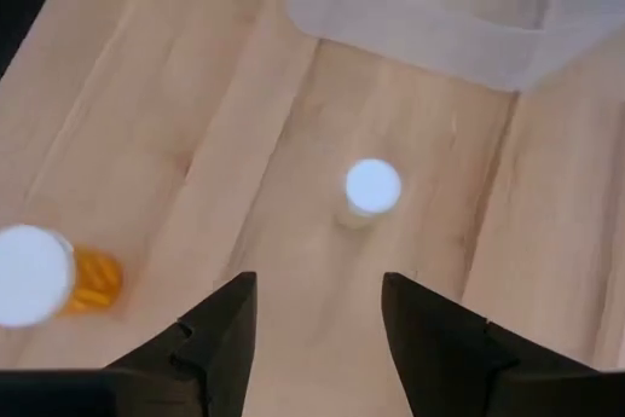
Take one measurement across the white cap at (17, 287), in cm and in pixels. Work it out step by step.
True size ~ 4.5 cm
Endpoints: (5, 325), (38, 228)
Size in pixels = sqrt((38 - 5)**2 + (325 - 228)**2) = 102 px
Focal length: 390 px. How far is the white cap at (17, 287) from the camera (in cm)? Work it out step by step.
Distance from the camera = focal length * true size / size in pixels = 390 * 4.5 / 102 = 17.2 cm
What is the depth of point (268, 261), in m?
0.240
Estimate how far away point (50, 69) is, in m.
0.272
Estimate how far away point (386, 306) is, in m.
0.104
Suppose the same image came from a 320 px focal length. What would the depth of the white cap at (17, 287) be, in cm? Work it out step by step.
Distance from the camera = focal length * true size / size in pixels = 320 * 4.5 / 102 = 14.1 cm
